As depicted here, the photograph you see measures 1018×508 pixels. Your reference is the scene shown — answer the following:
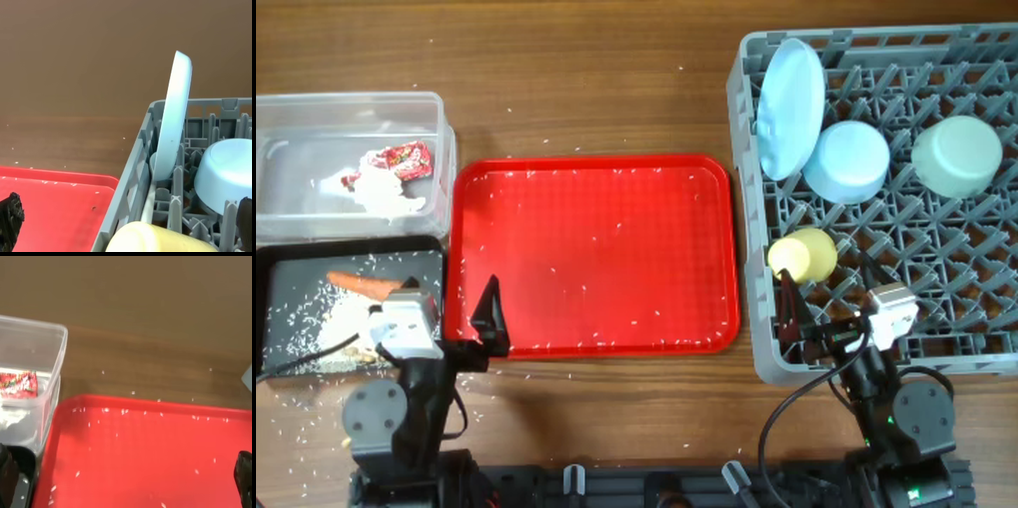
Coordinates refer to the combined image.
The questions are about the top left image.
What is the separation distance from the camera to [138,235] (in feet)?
0.528

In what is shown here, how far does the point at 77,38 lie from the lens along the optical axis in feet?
1.982

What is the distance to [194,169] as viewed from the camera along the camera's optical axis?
355 mm

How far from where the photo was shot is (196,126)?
448 millimetres

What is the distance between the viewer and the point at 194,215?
10.80 inches

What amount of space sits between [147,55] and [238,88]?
24.1 centimetres

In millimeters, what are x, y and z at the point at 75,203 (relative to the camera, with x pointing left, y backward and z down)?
(80, -359, 122)

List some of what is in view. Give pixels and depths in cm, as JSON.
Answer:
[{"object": "cup", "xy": [160, 237], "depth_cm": 16.0}]

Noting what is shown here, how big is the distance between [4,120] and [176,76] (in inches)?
27.61

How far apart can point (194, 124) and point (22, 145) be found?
413 millimetres

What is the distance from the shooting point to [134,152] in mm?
288

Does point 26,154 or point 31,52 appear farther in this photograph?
point 31,52

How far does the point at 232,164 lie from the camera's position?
0.250 meters

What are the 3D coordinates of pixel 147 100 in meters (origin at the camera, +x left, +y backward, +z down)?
(-0.059, -0.629, -0.071)

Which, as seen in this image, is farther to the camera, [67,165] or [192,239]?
[67,165]

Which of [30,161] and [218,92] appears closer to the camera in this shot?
[30,161]

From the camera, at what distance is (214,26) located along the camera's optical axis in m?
0.510

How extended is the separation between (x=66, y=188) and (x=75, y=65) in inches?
14.67
